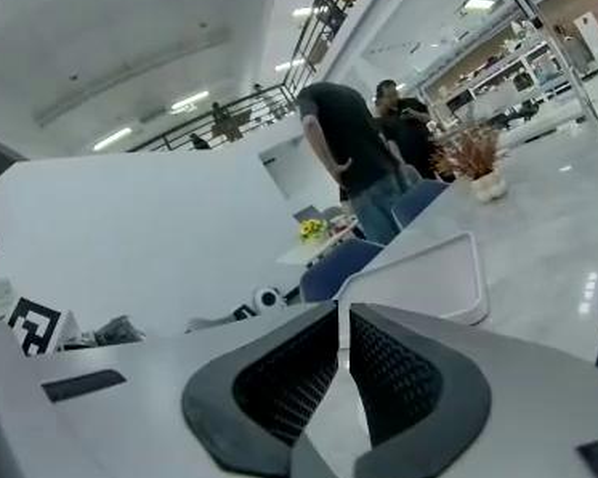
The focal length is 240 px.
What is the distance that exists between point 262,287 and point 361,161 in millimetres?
2352

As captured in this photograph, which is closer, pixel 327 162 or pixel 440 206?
pixel 440 206

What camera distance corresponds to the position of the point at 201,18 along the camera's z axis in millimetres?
3573

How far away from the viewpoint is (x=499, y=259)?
0.379 metres

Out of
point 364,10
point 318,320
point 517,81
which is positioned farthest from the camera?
point 364,10

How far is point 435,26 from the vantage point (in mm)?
2729

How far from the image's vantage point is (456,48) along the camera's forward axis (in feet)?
5.744

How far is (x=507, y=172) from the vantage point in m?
0.622

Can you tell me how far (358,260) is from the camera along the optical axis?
0.874 m

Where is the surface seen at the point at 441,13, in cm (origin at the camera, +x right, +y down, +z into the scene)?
(225.4, -363.0, 244.1)

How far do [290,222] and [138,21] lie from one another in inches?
180.99

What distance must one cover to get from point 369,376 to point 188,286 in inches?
120.47

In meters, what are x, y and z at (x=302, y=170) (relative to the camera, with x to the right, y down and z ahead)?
(0.044, -1.362, 4.769)

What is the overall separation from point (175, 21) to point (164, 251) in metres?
4.367

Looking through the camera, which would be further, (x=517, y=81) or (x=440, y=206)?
(x=517, y=81)

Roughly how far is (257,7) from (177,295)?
512.1 cm

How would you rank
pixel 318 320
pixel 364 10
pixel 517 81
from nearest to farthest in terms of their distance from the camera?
pixel 318 320
pixel 517 81
pixel 364 10

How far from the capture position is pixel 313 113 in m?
1.025

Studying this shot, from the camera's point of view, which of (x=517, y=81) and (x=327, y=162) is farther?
(x=517, y=81)

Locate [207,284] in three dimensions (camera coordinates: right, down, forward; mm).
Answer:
(-1077, 554, 2896)

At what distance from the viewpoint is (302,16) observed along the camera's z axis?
4.028 m

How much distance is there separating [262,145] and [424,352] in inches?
185.03

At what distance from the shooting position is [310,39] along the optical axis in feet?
11.125
